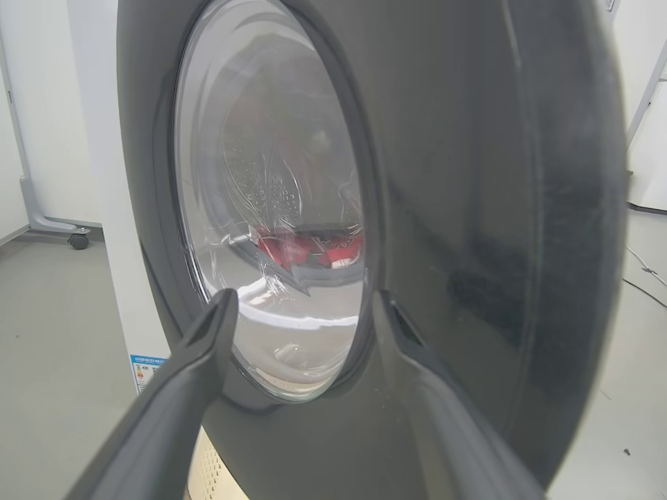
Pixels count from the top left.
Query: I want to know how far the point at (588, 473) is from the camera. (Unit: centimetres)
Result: About 63.1 cm
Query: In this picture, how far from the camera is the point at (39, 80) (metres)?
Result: About 0.908 m
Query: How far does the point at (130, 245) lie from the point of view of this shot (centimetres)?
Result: About 49.5 cm
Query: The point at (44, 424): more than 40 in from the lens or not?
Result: No
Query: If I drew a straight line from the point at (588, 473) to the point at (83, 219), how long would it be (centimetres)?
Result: About 152.1 cm
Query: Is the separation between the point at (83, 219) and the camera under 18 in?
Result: No
